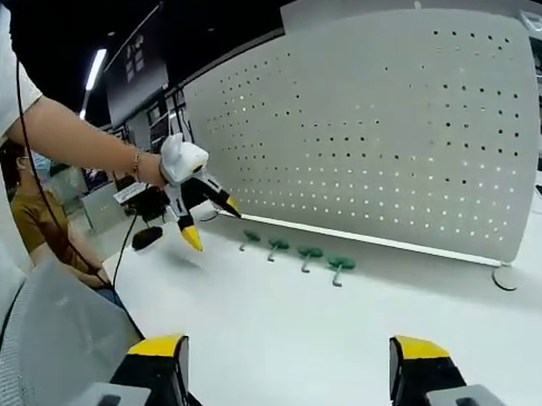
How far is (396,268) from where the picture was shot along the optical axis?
0.995ft

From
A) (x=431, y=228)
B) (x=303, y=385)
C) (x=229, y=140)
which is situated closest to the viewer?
(x=303, y=385)

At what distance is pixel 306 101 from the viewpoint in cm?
35.8

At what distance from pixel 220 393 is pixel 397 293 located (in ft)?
0.81

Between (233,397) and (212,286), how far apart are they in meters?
0.20

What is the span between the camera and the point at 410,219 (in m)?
0.32

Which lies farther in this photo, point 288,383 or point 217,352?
point 217,352

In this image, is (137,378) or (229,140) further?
(229,140)

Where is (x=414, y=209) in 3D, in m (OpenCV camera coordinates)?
(0.215, 0.005, 0.308)

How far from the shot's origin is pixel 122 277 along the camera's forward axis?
43.8 cm

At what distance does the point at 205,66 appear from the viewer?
4.15m

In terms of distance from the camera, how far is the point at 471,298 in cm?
20.3

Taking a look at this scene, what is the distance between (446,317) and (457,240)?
0.13m

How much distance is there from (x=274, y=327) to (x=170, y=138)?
0.33 m

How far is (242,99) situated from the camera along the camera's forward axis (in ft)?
1.45

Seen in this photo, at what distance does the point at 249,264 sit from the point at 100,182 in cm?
501.5

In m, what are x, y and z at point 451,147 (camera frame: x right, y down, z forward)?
(0.235, -0.082, 0.239)

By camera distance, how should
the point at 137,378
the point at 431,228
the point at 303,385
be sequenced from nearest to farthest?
the point at 137,378 < the point at 303,385 < the point at 431,228

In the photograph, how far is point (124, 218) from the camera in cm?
375.2

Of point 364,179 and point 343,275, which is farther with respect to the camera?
point 364,179

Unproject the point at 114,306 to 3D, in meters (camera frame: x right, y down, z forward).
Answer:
(-0.289, 0.176, 0.326)

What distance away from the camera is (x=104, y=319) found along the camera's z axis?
294 mm

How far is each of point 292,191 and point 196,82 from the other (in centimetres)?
36.4
